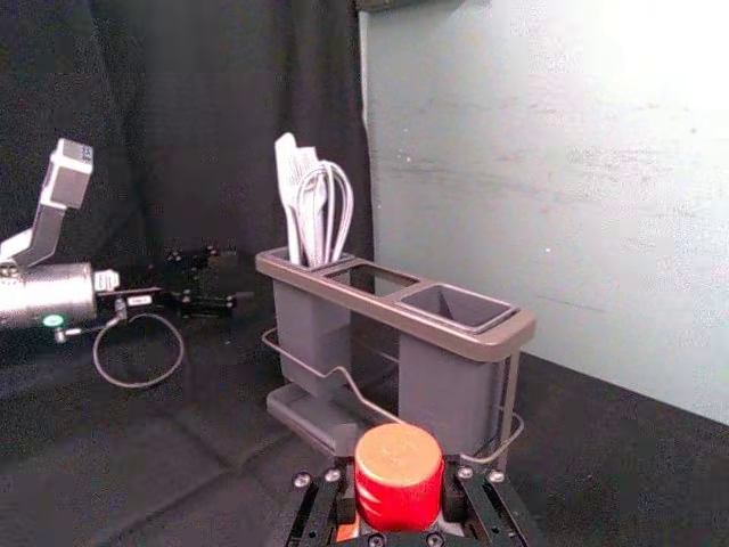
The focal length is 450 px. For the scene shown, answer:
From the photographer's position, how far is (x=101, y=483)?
370 mm

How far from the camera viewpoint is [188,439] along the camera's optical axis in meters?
0.41

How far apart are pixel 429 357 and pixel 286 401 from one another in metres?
0.21

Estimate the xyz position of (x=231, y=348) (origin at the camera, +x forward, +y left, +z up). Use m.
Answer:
(0.560, 0.165, -0.092)

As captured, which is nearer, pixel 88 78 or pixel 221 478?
pixel 221 478

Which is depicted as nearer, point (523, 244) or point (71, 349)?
point (71, 349)

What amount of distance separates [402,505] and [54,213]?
38.1cm

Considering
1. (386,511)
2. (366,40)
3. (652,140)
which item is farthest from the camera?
(366,40)

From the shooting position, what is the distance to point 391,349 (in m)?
0.56

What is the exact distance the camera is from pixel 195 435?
41.7 centimetres

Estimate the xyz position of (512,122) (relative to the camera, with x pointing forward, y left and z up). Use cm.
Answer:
(77.5, -25.7, 26.4)

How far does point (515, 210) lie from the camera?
0.81 m

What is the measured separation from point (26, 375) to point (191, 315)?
237 millimetres

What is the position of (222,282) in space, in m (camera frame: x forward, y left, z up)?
(0.773, 0.243, -0.013)

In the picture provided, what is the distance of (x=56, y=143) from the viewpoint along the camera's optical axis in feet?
2.33

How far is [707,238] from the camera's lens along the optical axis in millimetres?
625

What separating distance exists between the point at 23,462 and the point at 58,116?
549mm

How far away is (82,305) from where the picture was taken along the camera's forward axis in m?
0.42

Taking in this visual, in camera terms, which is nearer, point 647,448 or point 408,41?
point 647,448

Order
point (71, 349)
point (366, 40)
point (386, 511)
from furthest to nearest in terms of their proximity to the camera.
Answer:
point (366, 40), point (71, 349), point (386, 511)

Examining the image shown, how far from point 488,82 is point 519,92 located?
64mm

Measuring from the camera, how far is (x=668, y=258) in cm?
66.5

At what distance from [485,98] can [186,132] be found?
0.56 metres
